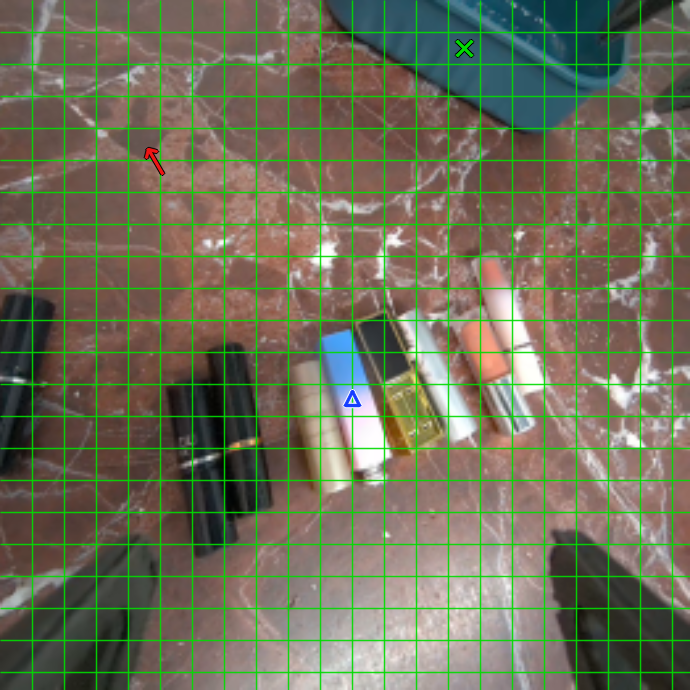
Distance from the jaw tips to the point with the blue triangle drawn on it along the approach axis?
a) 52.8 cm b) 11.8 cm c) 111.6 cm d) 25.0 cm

b

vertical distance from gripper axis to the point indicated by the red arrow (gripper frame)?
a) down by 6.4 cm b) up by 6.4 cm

b

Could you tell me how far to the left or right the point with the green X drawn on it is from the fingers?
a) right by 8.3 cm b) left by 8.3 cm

a

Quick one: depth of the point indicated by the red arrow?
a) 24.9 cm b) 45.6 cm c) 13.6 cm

a

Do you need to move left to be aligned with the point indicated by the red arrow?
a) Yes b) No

a

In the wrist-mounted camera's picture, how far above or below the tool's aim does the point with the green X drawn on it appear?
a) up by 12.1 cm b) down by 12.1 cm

a

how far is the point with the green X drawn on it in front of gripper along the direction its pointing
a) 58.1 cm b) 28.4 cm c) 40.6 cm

b

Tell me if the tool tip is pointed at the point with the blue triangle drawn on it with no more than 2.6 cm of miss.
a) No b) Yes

a

